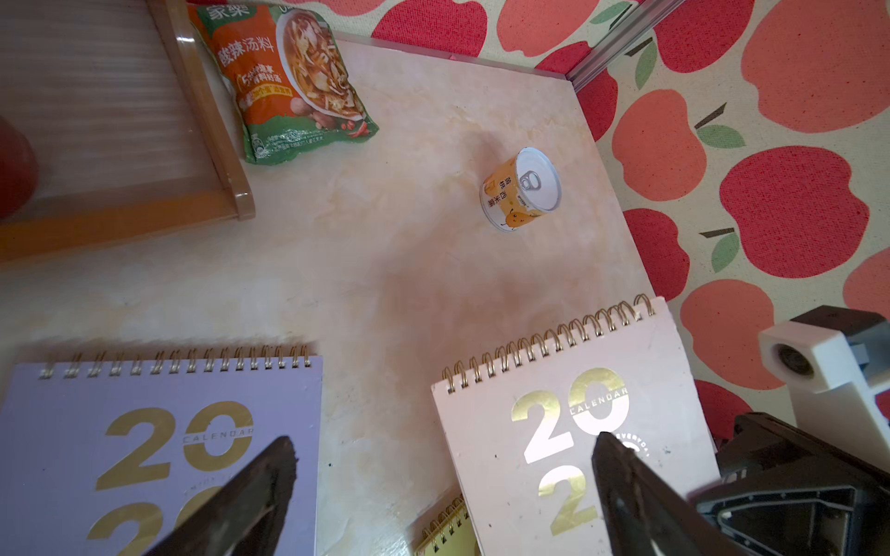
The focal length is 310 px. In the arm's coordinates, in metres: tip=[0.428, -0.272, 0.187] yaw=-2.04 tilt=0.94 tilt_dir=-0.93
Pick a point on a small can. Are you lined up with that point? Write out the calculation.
Small can: pixel (520, 192)
Where the gripper would land if it went straight down: (323, 415)
Gap right in the picture ≈ 0.171 m
Gap up in the picture ≈ 0.205 m
Picture right, in the arm's axes = (cos(yaw), sin(yaw)) = (cos(-2.04), sin(-2.04)) = (-0.452, -0.892)
Picture up, in the arm's axes = (-sin(yaw), cos(yaw)) = (0.892, -0.452)
Move = gap right × picture right + gap up × picture up = 0.171 × (-0.452, -0.892) + 0.205 × (0.892, -0.452) = (0.106, -0.245) m
Goal = tip + move = (0.428, -0.272) + (0.106, -0.245) = (0.534, -0.517) m
Length of the move = √(0.106² + (-0.245)²) = 0.267 m
Lined up (within 0.02 m)? 0.267 ≥ 0.02, so no
